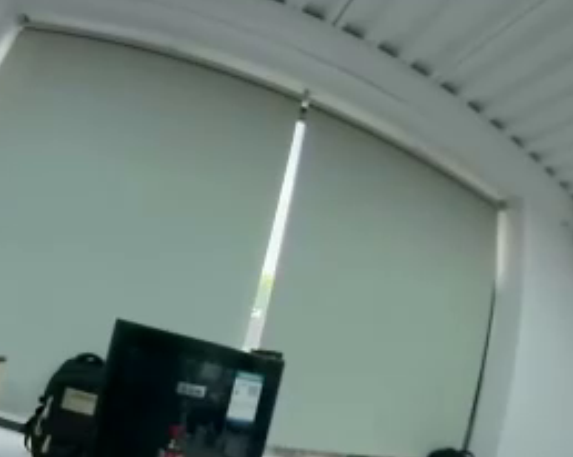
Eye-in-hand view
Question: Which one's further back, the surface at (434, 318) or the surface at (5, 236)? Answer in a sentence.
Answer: Of the surface at (434, 318) and the surface at (5, 236), the more distant from the viewpoint is the surface at (434, 318).

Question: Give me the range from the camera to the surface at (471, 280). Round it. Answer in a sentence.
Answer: In this image, the depth of the surface at (471, 280) is roughly 2.3 m.

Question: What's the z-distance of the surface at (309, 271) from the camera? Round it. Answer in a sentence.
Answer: The camera is separated from the surface at (309, 271) by 1.8 m.

